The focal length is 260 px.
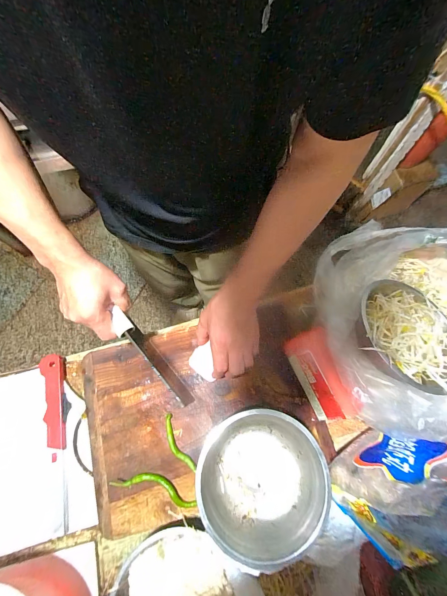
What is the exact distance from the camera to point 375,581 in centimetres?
34.2

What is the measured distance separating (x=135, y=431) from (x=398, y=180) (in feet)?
4.584

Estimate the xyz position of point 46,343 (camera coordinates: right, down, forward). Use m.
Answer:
(-0.830, 0.212, 1.239)

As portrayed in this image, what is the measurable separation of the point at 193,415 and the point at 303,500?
21.0 cm

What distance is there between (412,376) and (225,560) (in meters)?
0.374

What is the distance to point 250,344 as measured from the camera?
430mm

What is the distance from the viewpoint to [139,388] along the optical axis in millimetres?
470

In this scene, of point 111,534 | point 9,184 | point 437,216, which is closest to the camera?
point 9,184

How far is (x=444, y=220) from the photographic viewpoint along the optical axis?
1354mm

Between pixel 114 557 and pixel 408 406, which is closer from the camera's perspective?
pixel 408 406

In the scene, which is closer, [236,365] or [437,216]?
[236,365]

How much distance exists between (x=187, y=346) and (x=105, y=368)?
0.504ft

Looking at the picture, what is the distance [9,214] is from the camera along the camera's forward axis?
0.312 meters

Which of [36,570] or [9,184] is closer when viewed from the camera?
[9,184]

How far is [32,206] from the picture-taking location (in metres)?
0.317

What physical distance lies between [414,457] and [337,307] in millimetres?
227

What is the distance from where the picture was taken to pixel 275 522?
397 millimetres

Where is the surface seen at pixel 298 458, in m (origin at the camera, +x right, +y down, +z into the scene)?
(0.119, 0.256, 0.421)

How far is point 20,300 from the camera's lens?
4.258 feet

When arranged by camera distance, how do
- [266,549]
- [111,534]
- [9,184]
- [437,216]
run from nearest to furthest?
[9,184] < [266,549] < [111,534] < [437,216]

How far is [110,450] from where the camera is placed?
1.439 feet

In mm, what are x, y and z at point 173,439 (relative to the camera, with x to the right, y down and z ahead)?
(-83, 238, 442)

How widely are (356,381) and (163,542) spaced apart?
14.95 inches
